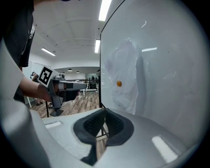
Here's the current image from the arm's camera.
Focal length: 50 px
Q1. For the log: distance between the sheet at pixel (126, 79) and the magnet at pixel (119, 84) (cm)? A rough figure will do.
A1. 6

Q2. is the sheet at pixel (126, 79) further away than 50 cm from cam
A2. No.

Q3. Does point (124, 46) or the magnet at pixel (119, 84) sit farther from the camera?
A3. magnet at pixel (119, 84)

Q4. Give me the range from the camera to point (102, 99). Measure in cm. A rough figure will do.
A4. 54

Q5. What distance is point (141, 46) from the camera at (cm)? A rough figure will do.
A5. 13

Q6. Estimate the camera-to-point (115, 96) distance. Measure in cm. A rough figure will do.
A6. 30

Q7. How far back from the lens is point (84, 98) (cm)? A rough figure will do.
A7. 277

